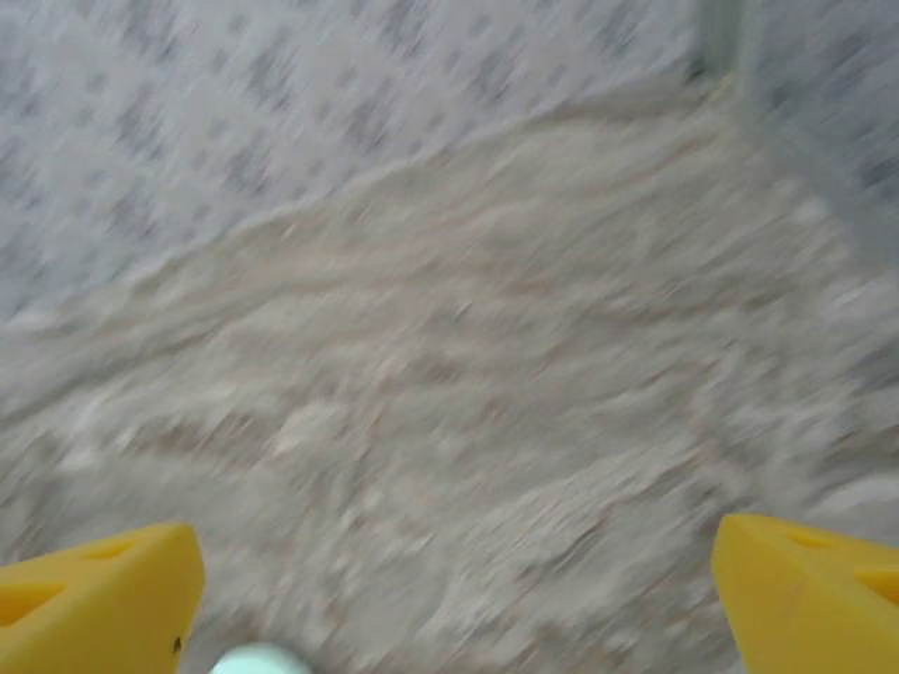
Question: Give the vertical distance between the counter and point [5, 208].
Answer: Approximately 3.3 inches.

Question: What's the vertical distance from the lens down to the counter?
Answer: Approximately 10.8 inches.

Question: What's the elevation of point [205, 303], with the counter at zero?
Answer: Approximately 0.0 inches.

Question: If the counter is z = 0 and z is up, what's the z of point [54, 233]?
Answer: Approximately 1.9 inches.

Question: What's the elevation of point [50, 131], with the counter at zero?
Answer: Approximately 5.0 inches.

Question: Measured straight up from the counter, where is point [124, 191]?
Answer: Approximately 2.4 inches.

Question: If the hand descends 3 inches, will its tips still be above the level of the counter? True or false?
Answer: True.

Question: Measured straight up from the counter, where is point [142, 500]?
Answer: Approximately 0.0 inches.

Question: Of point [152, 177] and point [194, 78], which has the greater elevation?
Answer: Point [194, 78].

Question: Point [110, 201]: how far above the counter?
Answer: Approximately 2.3 inches.

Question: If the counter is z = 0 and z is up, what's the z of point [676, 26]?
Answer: Approximately 0.8 inches.

